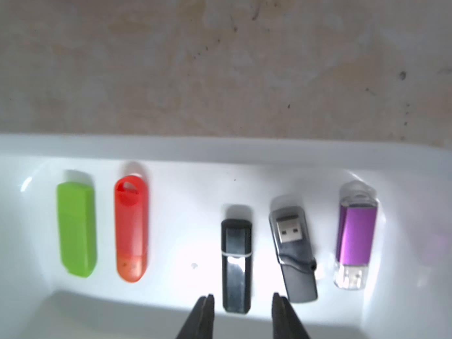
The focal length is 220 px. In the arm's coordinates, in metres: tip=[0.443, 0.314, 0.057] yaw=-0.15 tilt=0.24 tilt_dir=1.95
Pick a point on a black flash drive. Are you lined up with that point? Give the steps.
Black flash drive: pixel (236, 263)
Spot straight below the gripper: (241, 262)
Offset right in the image ~ -0.003 m
Offset up in the image ~ -0.001 m
Image right, in the arm's axes = (cos(yaw), sin(yaw)) = (cos(-0.15), sin(-0.15)) = (0.989, -0.149)
Image up, in the arm's axes = (-sin(yaw), cos(yaw)) = (0.149, 0.989)
Move = offset right * image right + offset up * image up = -0.003 * (0.989, -0.149) + (-0.001) * (0.149, 0.989) = (-0.003, -0.001) m
New position = tip + move = (0.443, 0.314) + (-0.003, -0.001) = (0.440, 0.313) m
Distance to move = sqrt((-0.003)**2 + (-0.001)**2) = 0.003 m
Lined up (within 0.02 m)? 0.003 < 0.02, so yes
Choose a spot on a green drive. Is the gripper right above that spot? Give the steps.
Green drive: pixel (76, 227)
Spot straight below the gripper: (241, 262)
Offset right in the image ~ -0.101 m
Offset up in the image ~ 0.016 m
Image right, in the arm's axes = (cos(yaw), sin(yaw)) = (cos(-0.15), sin(-0.15)) = (0.989, -0.149)
Image up, in the arm's axes = (-sin(yaw), cos(yaw)) = (0.149, 0.989)
Move = offset right * image right + offset up * image up = -0.101 * (0.989, -0.149) + 0.016 * (0.149, 0.989) = (-0.098, 0.031) m
New position = tip + move = (0.443, 0.314) + (-0.098, 0.031) = (0.345, 0.345) m
Distance to move = sqrt((-0.098)**2 + 0.031**2) = 0.103 m
Lined up (within 0.02 m)? 0.103 >= 0.02, so no
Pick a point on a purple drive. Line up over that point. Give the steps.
Purple drive: pixel (356, 237)
Spot straight below the gripper: (241, 262)
Offset right in the image ~ 0.061 m
Offset up in the image ~ 0.019 m
Image right, in the arm's axes = (cos(yaw), sin(yaw)) = (cos(-0.15), sin(-0.15)) = (0.989, -0.149)
Image up, in the arm's axes = (-sin(yaw), cos(yaw)) = (0.149, 0.989)
Move = offset right * image right + offset up * image up = 0.061 * (0.989, -0.149) + 0.019 * (0.149, 0.989) = (0.063, 0.010) m
New position = tip + move = (0.443, 0.314) + (0.063, 0.010) = (0.506, 0.324) m
Distance to move = sqrt(0.063**2 + 0.010**2) = 0.064 m
Lined up already (within 0.02 m)? 0.064 >= 0.02, so no
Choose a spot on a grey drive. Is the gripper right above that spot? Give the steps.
Grey drive: pixel (295, 257)
Spot straight below the gripper: (241, 262)
Offset right in the image ~ 0.029 m
Offset up in the image ~ 0.006 m
Image right, in the arm's axes = (cos(yaw), sin(yaw)) = (cos(-0.15), sin(-0.15)) = (0.989, -0.149)
Image up, in the arm's axes = (-sin(yaw), cos(yaw)) = (0.149, 0.989)
Move = offset right * image right + offset up * image up = 0.029 * (0.989, -0.149) + 0.006 * (0.149, 0.989) = (0.030, 0.002) m
New position = tip + move = (0.443, 0.314) + (0.030, 0.002) = (0.473, 0.316) m
Distance to move = sqrt(0.030**2 + 0.002**2) = 0.030 m
Lined up (within 0.02 m)? 0.030 >= 0.02, so no
